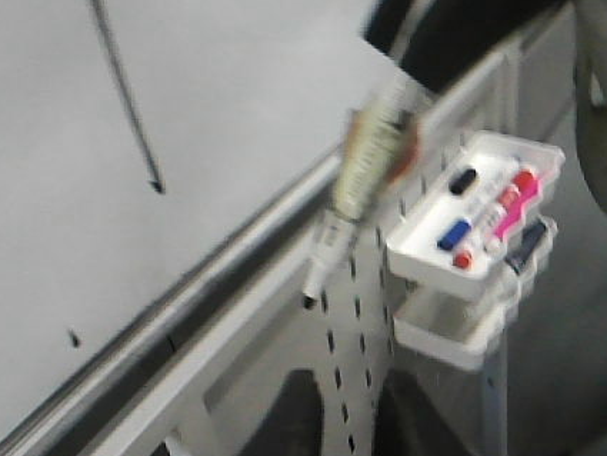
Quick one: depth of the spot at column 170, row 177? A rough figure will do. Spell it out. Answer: thirty-three centimetres
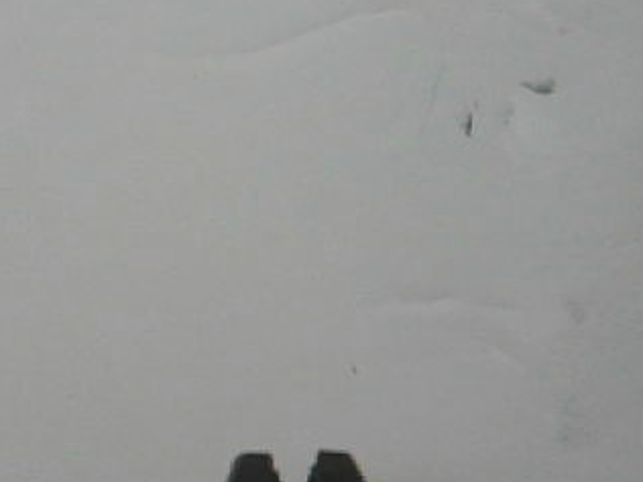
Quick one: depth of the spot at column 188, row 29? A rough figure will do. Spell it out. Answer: twenty-two centimetres
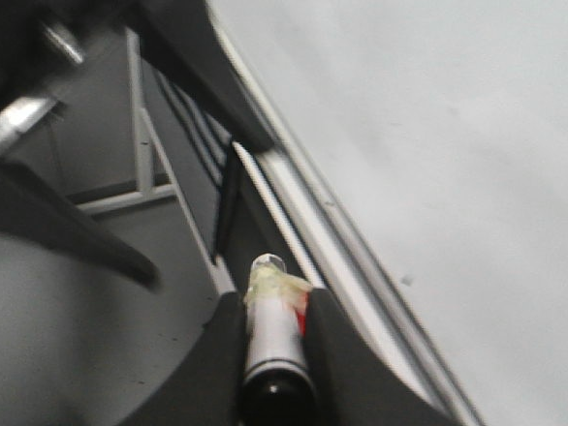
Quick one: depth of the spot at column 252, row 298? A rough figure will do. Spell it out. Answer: thirteen centimetres
